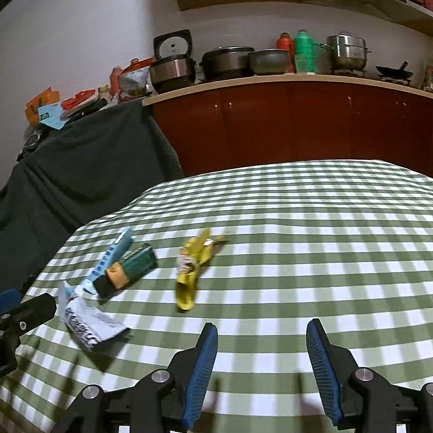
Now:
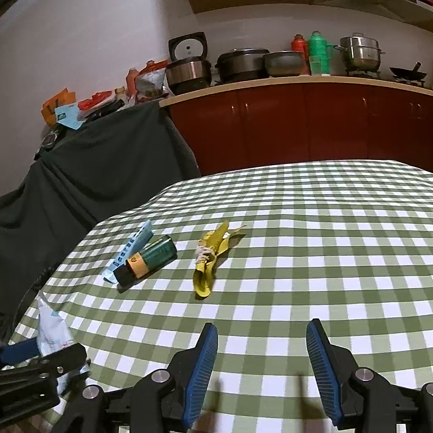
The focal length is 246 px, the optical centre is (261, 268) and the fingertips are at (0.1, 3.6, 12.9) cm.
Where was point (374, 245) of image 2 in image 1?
[364, 251]
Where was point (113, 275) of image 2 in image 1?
[92, 285]
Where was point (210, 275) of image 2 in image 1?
[192, 286]
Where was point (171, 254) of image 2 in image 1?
[152, 263]
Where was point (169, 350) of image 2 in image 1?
[152, 365]
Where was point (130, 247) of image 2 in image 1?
[109, 255]
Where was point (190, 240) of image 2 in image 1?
[170, 247]
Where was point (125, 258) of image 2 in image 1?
[104, 267]
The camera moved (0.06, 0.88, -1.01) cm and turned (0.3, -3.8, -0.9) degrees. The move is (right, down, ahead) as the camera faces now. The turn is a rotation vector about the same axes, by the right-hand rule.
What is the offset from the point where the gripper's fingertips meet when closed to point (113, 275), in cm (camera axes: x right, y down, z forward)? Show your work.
In image 1: (92, 285)
Lens distortion: too large to triangulate
Depth by eye ≈ 22.7 cm
Right of the camera ≈ -15.7 cm
Down from the camera ≈ 0.7 cm
Offset = (right, down, depth) - fingertips = (-15.7, 0.7, 22.7) - (0.1, 3.6, 12.9) = (-15.8, -2.9, 9.8) cm
Is that point where the fingertips would close? no
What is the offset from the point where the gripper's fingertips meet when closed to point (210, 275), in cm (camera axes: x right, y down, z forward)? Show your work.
In image 1: (192, 286)
Lens distortion: small
Corrected for the turn = (192, 286) rotated by (-0.3, 3.8, 0.9) degrees = (209, 286)
Shift in y = 286 - 275 = 11 px
Pixels from centre = 286 - 268 = 18 px
Depth = (focal length * move down - pixels from centre * move ahead) / shift = (246 * 0.88 - 18 * (-1.01)) / 11 = (216.48 - (-18.18)) / 11 = 234.66 / 11 = 21.3 cm
Right of the camera = (x - centre x) * depth / focal length = (210 - 261) * 21.3 / 246 = -4.4 cm
Down from the camera = (y - centre y) * depth / focal length = (275 - 268) * 21.3 / 246 = 0.6 cm
Offset = (right, down, depth) - fingertips = (-4.4, 0.6, 21.3) - (0.1, 3.6, 12.9) = (-4.5, -3.0, 8.4) cm
Is that point where the fingertips would close? no
